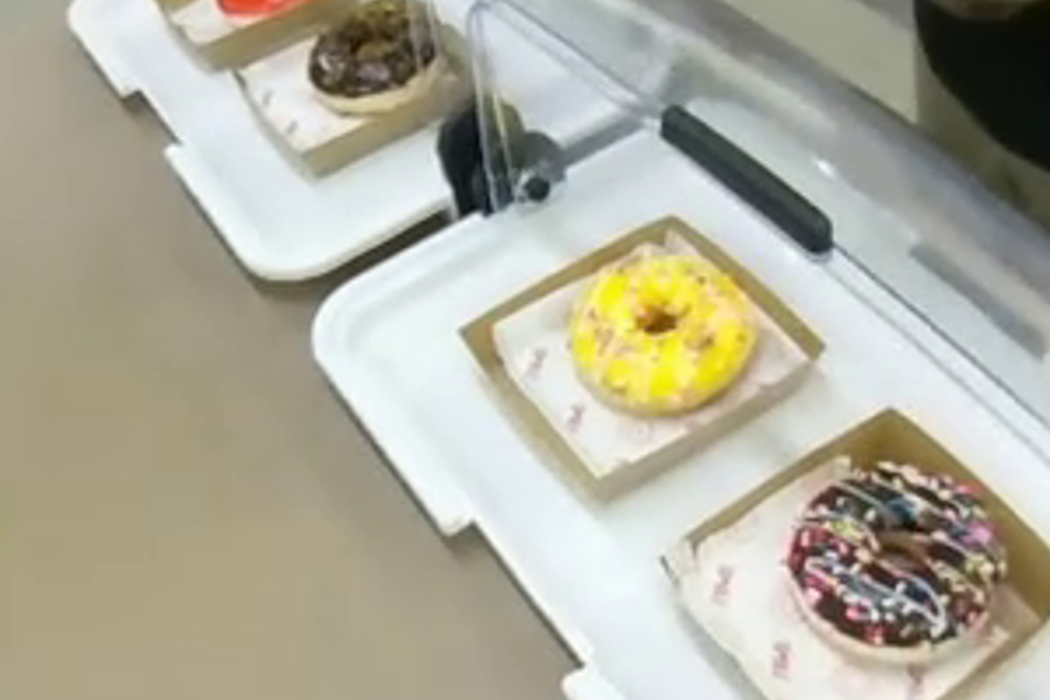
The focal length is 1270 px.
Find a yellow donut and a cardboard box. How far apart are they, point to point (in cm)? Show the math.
Yellow donut: at (663, 327), depth ≈ 65.8 cm
Cardboard box: at (785, 337), depth ≈ 62.7 cm
Offset across the image ≈ 5.9 cm
Depth offset = 65.8 − 62.7 = 3.1 cm
Straight-line distance = √(offset across the image² + depth offset²) = √(5.9² + 3.1²) = 6.7 cm
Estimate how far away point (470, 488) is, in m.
0.63
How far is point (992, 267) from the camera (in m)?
0.41
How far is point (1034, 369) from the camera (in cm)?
37.9
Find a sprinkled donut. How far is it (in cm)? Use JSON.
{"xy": [897, 558], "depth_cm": 51.2}
